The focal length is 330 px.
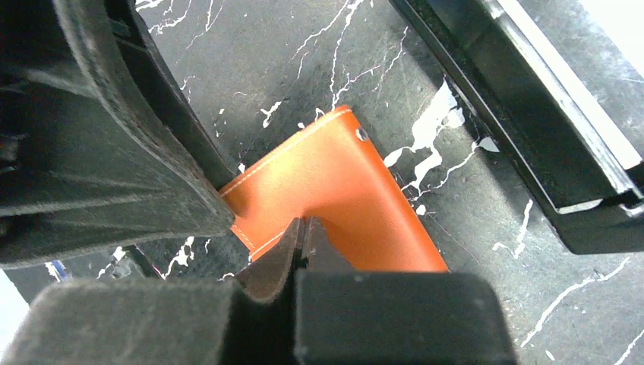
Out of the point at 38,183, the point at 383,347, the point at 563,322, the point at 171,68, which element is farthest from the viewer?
the point at 171,68

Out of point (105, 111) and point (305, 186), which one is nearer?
point (105, 111)

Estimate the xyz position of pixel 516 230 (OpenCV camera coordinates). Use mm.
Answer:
(82, 19, 138)

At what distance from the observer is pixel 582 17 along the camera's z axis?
0.333 ft

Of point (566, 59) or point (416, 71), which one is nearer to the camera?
point (566, 59)

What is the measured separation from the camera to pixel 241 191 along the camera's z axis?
15.3 centimetres

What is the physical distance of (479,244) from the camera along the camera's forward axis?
5.66 inches

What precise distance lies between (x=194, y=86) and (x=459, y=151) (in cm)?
15.0

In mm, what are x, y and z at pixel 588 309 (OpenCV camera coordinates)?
(107, 50, 131)

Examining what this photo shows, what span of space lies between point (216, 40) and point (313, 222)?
0.123 meters

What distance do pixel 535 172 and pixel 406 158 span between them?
5.6 centimetres

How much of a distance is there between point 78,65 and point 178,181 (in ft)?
0.160

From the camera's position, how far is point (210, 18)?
184mm

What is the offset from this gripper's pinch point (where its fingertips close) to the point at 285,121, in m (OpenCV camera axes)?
(-0.011, -0.051, 0.023)

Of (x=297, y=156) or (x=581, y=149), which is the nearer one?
(x=581, y=149)

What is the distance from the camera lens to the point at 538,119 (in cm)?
9.9

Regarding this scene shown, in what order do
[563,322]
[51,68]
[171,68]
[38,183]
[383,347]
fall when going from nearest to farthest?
[383,347], [51,68], [38,183], [563,322], [171,68]

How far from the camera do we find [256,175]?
15.1cm

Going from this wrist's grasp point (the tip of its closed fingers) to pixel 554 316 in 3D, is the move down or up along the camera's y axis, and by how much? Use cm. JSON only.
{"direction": "down", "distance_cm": 3.7}

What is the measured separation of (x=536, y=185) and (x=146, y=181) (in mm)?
126

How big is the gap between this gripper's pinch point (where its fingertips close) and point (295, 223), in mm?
17

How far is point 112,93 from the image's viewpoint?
0.072 m

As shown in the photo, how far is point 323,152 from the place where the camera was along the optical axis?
5.73 inches

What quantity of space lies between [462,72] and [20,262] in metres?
0.148

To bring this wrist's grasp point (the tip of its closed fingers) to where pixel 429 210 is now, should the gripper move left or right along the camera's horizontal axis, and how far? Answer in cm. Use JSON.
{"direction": "right", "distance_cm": 5.7}

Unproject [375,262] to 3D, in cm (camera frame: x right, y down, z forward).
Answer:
(2.3, 3.4, 14.4)

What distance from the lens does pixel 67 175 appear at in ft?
0.305
